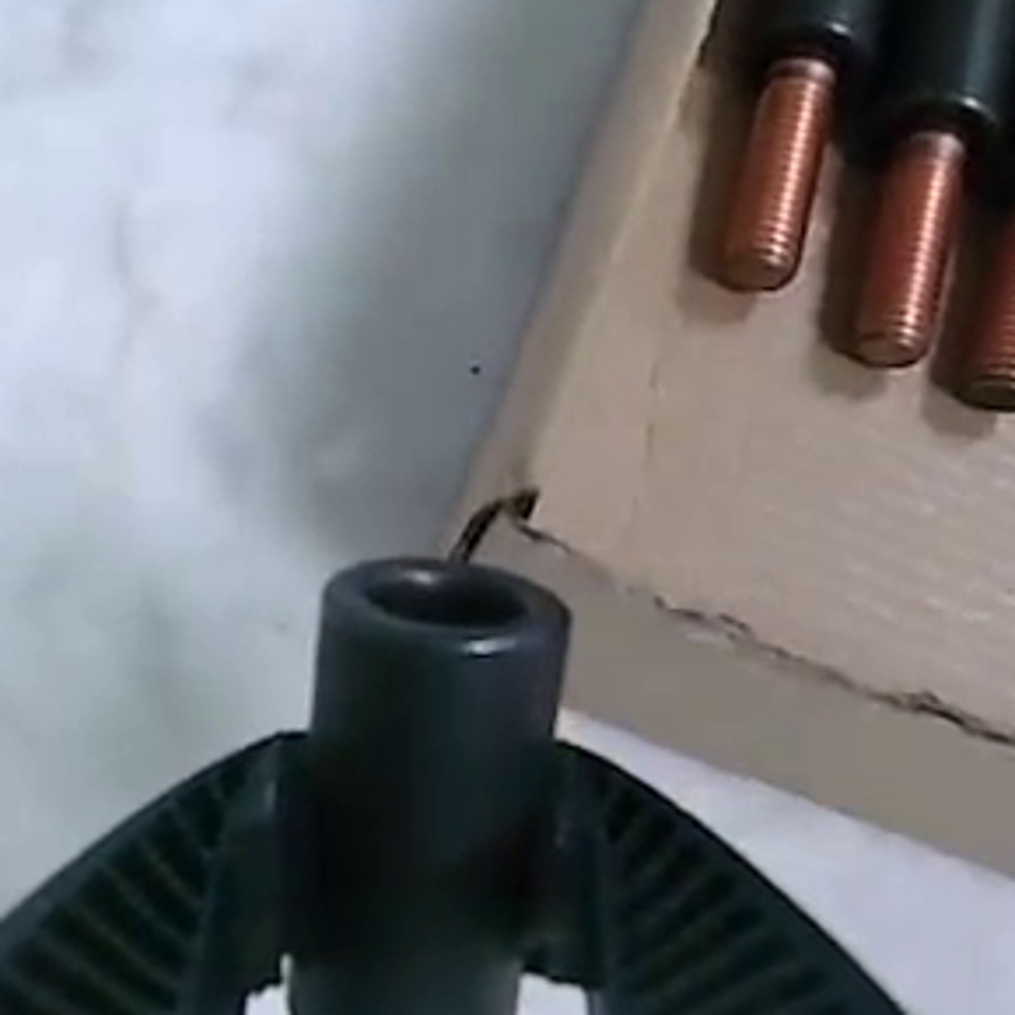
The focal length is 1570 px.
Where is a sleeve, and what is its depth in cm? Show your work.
Location: (418, 922)
Edges: (283, 804), (555, 825)
Size in pixels = sqrt((555 - 283)^2 + (825 - 804)^2) = 273 px
Physical size ≈ 2.2 cm
Distance = focal length * physical size / size in pixels = 1570 * 2.2 / 273 = 12.7 cm
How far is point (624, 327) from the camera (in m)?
0.200
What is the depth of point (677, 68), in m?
0.153
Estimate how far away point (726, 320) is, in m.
0.202
